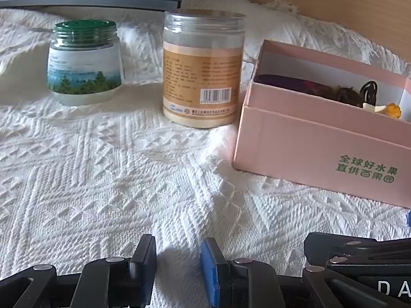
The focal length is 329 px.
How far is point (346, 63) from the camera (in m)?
0.34
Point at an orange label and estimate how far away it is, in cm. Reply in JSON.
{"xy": [202, 70], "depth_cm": 26.4}
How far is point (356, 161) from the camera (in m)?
0.21
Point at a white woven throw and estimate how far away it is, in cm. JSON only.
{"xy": [8, 167], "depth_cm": 22.0}
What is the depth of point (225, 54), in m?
0.26
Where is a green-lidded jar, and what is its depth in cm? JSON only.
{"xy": [85, 62], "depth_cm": 29.2}
